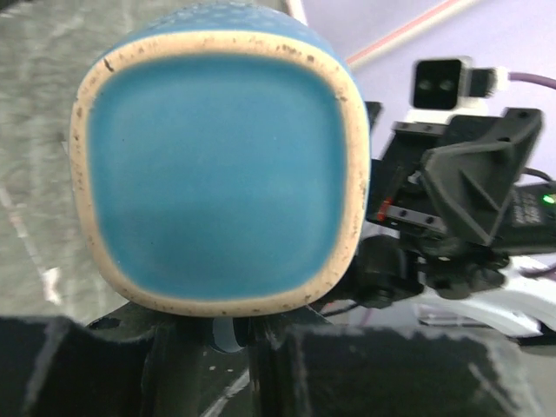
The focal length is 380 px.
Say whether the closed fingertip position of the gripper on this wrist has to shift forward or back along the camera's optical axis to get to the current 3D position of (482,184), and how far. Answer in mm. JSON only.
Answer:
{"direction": "forward", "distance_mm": 98}

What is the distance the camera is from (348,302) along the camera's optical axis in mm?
573

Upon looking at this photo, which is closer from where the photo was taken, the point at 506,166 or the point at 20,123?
the point at 506,166

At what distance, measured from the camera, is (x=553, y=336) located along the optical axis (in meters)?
0.504

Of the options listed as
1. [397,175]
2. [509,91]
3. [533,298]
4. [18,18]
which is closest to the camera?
[397,175]

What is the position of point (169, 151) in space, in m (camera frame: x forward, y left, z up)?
(0.064, 0.019, 0.010)

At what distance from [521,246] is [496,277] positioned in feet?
0.250

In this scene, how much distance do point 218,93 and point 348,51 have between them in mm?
726

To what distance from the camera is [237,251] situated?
71 millimetres

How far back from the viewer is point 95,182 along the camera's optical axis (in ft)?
0.215

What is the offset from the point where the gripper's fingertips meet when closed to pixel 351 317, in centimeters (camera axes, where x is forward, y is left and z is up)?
(47.4, -13.8, -15.9)

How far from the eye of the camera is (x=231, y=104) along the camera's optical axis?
6.3cm

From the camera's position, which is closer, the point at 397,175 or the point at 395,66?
the point at 397,175

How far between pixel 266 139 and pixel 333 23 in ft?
2.434

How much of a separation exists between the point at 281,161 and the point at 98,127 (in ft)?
0.107

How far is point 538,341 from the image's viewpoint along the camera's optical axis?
0.517m

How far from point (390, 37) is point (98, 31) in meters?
0.407

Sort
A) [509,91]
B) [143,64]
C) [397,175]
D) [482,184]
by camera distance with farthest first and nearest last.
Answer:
[509,91], [397,175], [482,184], [143,64]

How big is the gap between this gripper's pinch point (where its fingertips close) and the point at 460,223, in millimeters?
154

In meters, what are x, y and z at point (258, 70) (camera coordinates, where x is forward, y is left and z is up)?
(0.061, 0.003, 0.022)

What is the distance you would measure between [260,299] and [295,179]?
25 mm

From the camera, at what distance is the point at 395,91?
0.696 metres

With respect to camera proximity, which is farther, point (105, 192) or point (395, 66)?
point (395, 66)

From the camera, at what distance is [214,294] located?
7.4 cm

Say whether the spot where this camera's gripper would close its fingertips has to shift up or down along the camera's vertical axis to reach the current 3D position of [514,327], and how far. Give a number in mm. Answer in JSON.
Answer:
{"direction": "down", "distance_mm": 136}

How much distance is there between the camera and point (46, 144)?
1.057ft

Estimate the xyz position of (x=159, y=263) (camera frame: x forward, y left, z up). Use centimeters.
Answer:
(7.1, 2.3, -1.1)
